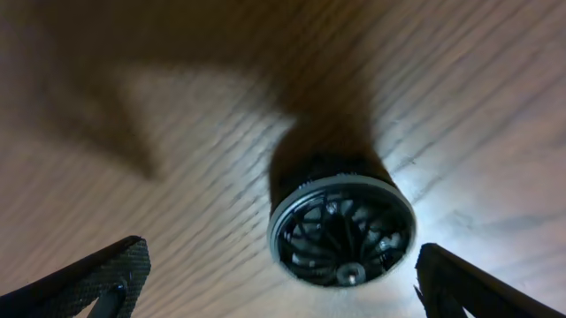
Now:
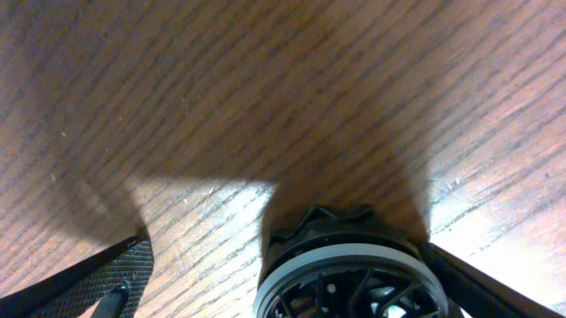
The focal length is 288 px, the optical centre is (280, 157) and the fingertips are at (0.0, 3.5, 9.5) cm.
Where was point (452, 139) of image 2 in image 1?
[408, 86]
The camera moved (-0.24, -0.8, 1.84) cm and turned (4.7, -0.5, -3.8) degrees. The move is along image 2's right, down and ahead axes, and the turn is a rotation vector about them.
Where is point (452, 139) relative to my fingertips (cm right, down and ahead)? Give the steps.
In image 1: (408, 86)
Lens distortion: small
With the camera's turn undone = (408, 86) rotated by (-4.7, 0.5, 3.8) degrees = (413, 119)
Disparity in x = 413 - 452 = -39 px
Pixels from centre = 413 - 280 = 133 px
Depth = (focal length × move right - pixels from centre × move ahead) / disparity = (288 × (-0.24) - 133 × 1.84) / (-39) = (-69.12 - 244.72) / (-39) = -313.84 / (-39) = 8.0 cm
Right of the camera = (x - centre x) × depth / focal length = (452 - 280) × 8.0 / 288 = 4.8 cm
Down from the camera = (y - centre y) × depth / focal length = (139 - 157) × 8.0 / 288 = -0.5 cm
From the fingertips = (right, down, depth) - fingertips = (4.8, -0.5, 8.0) - (0.0, 3.5, 9.5) = (4.8, -4.0, -1.5) cm
Would the fingertips close on that exact spot? no
